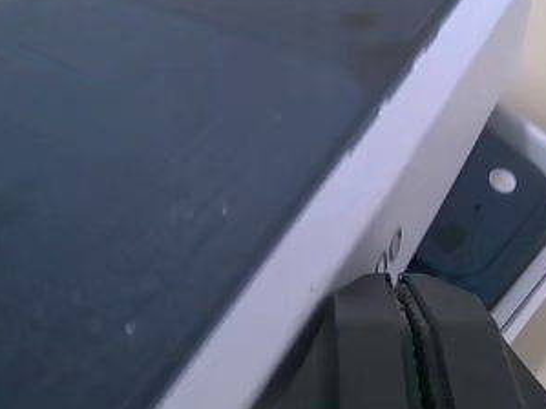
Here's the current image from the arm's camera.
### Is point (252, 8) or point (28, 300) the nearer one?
Point (28, 300).

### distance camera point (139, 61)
About 118 millimetres.

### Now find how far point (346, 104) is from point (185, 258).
About 36 millimetres.

